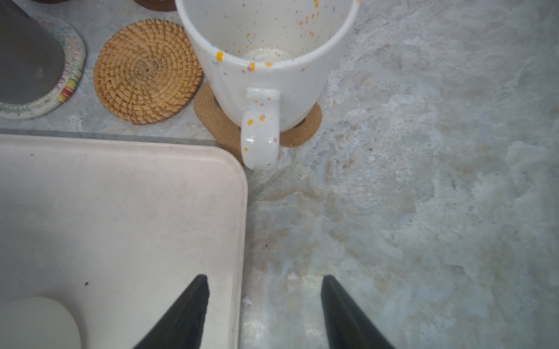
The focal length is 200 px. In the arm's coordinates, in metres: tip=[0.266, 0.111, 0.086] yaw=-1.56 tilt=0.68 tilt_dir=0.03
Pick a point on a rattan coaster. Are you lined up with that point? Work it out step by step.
Rattan coaster: pixel (148, 69)
Going straight down, the gripper lands at: (263, 257)
Offset right in the picture ≈ -0.113 m
Offset up in the picture ≈ 0.165 m
Picture right, in the arm's axes = (cos(yaw), sin(yaw)) = (cos(-1.56), sin(-1.56)) = (0.011, -1.000)
Picture up, in the arm's axes = (-sin(yaw), cos(yaw)) = (1.000, 0.011)
Move = offset right × picture right + offset up × picture up = -0.113 × (0.011, -1.000) + 0.165 × (1.000, 0.011) = (0.164, 0.115) m
New position = tip + move = (0.266, 0.111) + (0.164, 0.115) = (0.430, 0.226) m
Length of the move = √(0.164² + 0.115²) = 0.200 m
Lined up (within 0.02 m)? 0.200 ≥ 0.02, so no
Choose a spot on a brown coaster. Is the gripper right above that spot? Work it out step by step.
Brown coaster: pixel (222, 127)
Going straight down, the gripper lands at: (263, 257)
Offset right in the picture ≈ -0.038 m
Offset up in the picture ≈ 0.106 m
Picture right, in the arm's axes = (cos(yaw), sin(yaw)) = (cos(-1.56), sin(-1.56)) = (0.011, -1.000)
Picture up, in the arm's axes = (-sin(yaw), cos(yaw)) = (1.000, 0.011)
Move = offset right × picture right + offset up × picture up = -0.038 × (0.011, -1.000) + 0.106 × (1.000, 0.011) = (0.106, 0.039) m
New position = tip + move = (0.266, 0.111) + (0.106, 0.039) = (0.372, 0.150) m
Length of the move = √(0.106² + 0.039²) = 0.113 m
Lined up (within 0.02 m)? 0.113 ≥ 0.02, so no
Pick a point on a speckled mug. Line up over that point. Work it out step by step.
Speckled mug: pixel (268, 46)
Going straight down, the gripper lands at: (263, 257)
Offset right in the picture ≈ 0.005 m
Offset up in the picture ≈ 0.175 m
Picture right, in the arm's axes = (cos(yaw), sin(yaw)) = (cos(-1.56), sin(-1.56)) = (0.011, -1.000)
Picture up, in the arm's axes = (-sin(yaw), cos(yaw)) = (1.000, 0.011)
Move = offset right × picture right + offset up × picture up = 0.005 × (0.011, -1.000) + 0.175 × (1.000, 0.011) = (0.175, -0.003) m
New position = tip + move = (0.266, 0.111) + (0.175, -0.003) = (0.441, 0.108) m
Length of the move = √(0.175² + (-0.003)²) = 0.175 m
Already lined up (within 0.02 m)? 0.175 ≥ 0.02, so no
